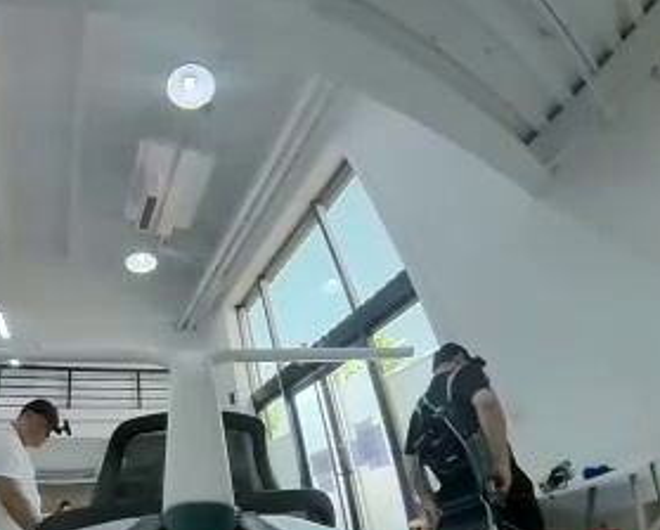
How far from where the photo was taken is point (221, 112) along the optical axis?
14.275 ft

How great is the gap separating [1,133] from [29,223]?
1578 millimetres

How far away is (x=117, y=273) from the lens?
5.603m

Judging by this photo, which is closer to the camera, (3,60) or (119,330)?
(3,60)

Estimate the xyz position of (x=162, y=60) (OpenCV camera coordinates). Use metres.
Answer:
(-1.710, -2.449, 3.648)

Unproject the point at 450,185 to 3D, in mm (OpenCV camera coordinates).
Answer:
(969, -635, 3035)

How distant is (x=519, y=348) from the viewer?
2415mm

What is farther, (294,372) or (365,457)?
(294,372)

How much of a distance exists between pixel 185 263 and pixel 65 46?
150.44 inches

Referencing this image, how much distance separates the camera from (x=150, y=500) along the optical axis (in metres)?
0.400

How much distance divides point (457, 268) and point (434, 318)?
0.424 m

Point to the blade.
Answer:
[306, 353]

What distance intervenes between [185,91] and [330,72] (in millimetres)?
2750

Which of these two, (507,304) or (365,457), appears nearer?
(507,304)

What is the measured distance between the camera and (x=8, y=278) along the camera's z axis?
13.845ft

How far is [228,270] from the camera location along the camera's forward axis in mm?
5482

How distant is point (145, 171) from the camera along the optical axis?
419.6 centimetres

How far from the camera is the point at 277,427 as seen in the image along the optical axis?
15.575ft
